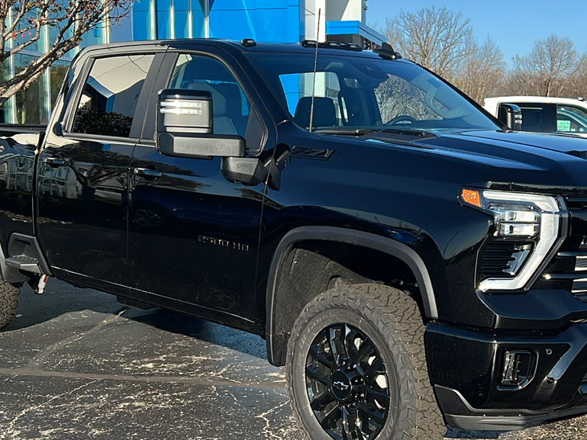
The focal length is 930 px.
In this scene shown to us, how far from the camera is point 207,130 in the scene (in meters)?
4.35

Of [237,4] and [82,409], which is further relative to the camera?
[237,4]

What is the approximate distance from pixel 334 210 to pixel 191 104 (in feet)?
2.79

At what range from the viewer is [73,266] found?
5597 mm

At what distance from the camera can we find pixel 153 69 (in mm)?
5255

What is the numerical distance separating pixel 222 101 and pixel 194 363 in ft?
6.41

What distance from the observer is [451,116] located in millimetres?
5002

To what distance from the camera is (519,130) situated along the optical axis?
5259 millimetres

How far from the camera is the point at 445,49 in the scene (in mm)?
43370

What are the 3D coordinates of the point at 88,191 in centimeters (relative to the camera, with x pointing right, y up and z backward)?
(-117, 16, -537)

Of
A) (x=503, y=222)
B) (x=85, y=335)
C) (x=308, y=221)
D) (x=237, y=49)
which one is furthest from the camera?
(x=85, y=335)

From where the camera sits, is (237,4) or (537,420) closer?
(537,420)

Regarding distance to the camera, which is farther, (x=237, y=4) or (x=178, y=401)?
(x=237, y=4)

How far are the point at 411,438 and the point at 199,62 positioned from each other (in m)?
2.40

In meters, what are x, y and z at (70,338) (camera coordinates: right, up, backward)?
(-1.59, -0.85, -6.66)

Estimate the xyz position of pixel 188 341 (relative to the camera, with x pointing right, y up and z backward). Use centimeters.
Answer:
(-74, -86, -661)

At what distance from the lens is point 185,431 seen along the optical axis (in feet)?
15.2

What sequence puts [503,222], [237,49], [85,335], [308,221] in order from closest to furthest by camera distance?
[503,222], [308,221], [237,49], [85,335]

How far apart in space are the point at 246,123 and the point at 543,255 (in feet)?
5.76

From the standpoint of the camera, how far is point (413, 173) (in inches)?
146

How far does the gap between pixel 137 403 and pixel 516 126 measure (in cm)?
268

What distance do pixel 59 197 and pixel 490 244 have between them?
10.0ft

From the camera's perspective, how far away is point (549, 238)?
3428 millimetres
